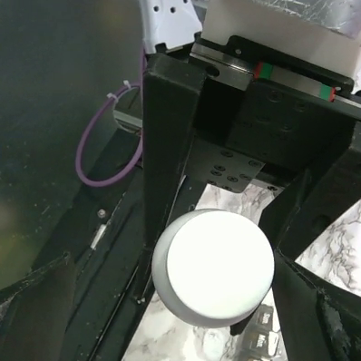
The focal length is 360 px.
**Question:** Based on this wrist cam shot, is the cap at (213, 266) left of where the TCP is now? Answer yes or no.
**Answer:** No.

